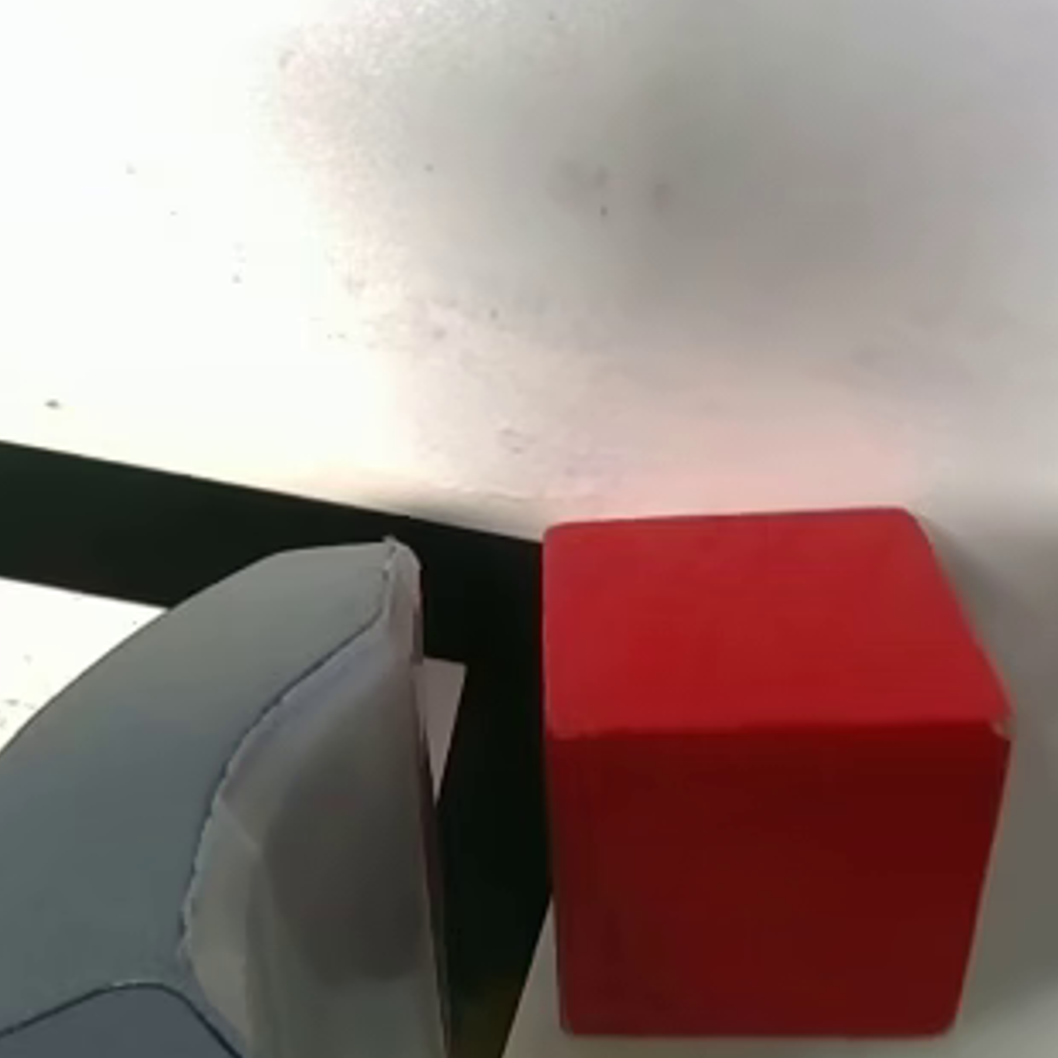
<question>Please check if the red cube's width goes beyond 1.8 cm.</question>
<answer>Yes.</answer>
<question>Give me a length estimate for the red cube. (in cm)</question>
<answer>5.4 cm.</answer>
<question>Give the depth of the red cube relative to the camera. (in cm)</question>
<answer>11.0 cm.</answer>
